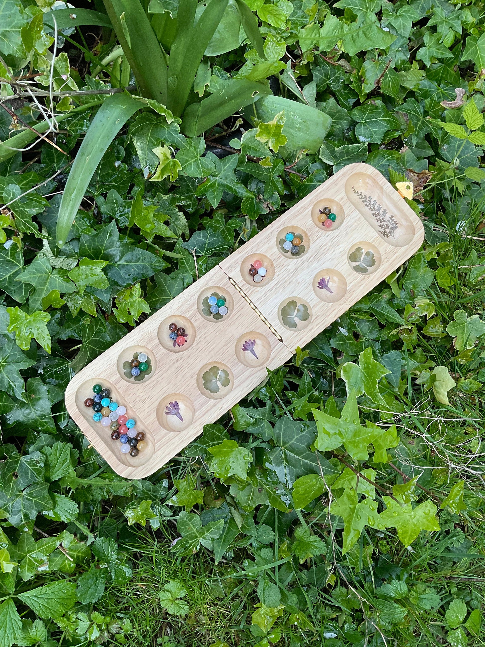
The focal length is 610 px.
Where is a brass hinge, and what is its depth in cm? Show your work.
Location: (255, 309)
Endpoints: (227, 276), (283, 343)
Size in pixels = √((283 − 227)² + (343 − 276)²) = 87 px
Real size ≈ 10.0 cm
Depth = focal length × real size ÷ size in pixels = 610 × 10.0 ÷ 87 = 70.1 cm
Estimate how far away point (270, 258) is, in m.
0.712
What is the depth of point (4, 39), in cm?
60.9
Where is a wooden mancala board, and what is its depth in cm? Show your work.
Location: (246, 316)
Endpoints: (94, 443), (399, 195)
Size in pixels = √((399 − 94)² + (443 − 195)²) = 393 px
Real size ≈ 45.2 cm
Depth = focal length × real size ÷ size in pixels = 610 × 45.2 ÷ 393 = 70.2 cm
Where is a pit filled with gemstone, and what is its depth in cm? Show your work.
Location: (118, 418)
Endpoints: (99, 385), (133, 456)
Size in pixels = √((133 − 99)² + (456 − 385)²) = 79 px
Real size ≈ 8.7 cm
Depth = focal length × real size ÷ size in pixels = 610 × 8.7 ÷ 79 = 67.2 cm
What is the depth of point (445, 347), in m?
0.793
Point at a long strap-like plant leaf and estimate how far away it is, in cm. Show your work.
Location: (92, 156)
Endpoints: (57, 243), (123, 94)
Size in pixels = √((123 − 57)² + (243 − 94)²) = 163 px
Real size ≈ 16.3 cm
Depth = focal length × real size ÷ size in pixels = 610 × 16.3 ÷ 163 = 61.0 cm
